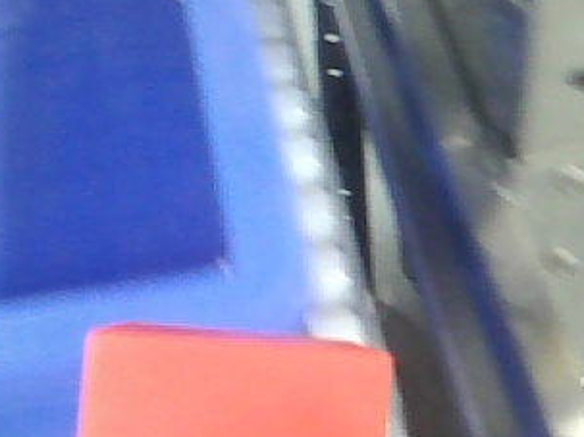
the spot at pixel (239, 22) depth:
0.29 metres.
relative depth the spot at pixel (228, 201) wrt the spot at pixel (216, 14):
-0.05 metres.
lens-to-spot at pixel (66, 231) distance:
0.46 metres.
